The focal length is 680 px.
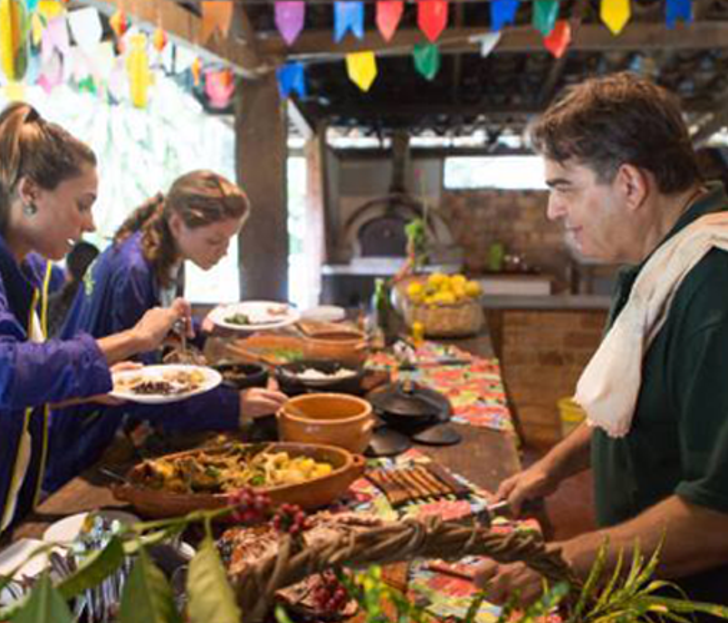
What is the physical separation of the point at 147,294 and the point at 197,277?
23.9 ft

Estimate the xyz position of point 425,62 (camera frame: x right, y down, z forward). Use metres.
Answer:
(0.40, -1.60, 4.34)

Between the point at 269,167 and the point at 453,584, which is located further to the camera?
the point at 269,167

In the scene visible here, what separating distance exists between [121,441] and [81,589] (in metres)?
1.44

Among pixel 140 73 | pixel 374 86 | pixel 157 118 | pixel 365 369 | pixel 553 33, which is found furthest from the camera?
pixel 374 86

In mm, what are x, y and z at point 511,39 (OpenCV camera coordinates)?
(1012, -1862, 4640)

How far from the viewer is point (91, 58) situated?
3.13 m

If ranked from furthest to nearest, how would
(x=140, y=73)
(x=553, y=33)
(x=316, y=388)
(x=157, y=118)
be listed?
(x=157, y=118)
(x=553, y=33)
(x=140, y=73)
(x=316, y=388)

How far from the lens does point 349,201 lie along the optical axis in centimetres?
1027

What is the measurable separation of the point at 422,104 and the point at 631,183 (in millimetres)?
7374

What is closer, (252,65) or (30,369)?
(30,369)

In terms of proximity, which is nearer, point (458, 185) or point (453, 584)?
point (453, 584)

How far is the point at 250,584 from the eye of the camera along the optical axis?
608mm

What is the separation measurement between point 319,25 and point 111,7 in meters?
2.40

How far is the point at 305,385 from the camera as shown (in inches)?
77.6

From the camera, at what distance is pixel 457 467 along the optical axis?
5.47ft

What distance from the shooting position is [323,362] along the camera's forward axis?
2.15 meters

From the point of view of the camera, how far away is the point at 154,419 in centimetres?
184

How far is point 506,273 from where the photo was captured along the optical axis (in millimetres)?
9617

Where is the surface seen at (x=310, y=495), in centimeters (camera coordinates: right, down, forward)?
(-10, 36, 133)

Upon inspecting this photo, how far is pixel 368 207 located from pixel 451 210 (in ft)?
4.04

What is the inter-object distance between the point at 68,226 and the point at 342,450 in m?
0.93

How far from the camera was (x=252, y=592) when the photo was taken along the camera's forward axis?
0.60 metres
